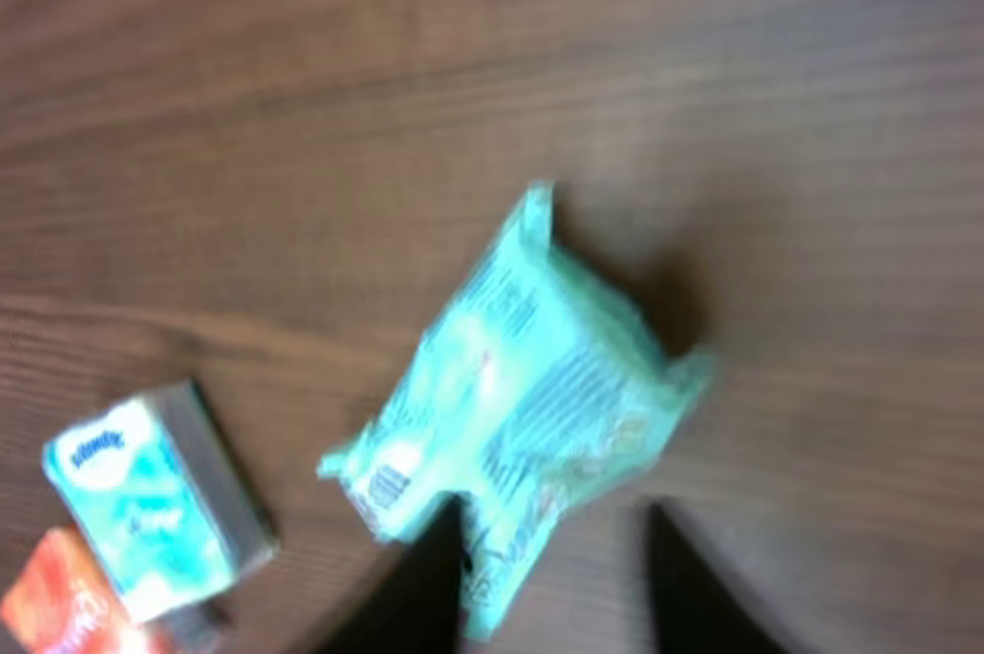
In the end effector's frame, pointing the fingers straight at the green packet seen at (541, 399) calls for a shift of 0.2 inches to the left and 1.1 inches down.
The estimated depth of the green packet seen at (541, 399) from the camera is 6.8 inches.
